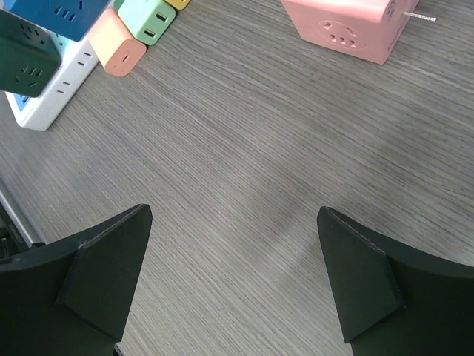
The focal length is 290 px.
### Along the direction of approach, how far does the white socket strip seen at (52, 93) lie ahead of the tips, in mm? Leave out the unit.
187

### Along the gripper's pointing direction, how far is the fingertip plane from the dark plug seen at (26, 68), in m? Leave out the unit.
0.174

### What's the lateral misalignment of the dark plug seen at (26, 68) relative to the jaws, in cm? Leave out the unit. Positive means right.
-20.1

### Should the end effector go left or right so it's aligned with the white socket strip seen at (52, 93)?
left

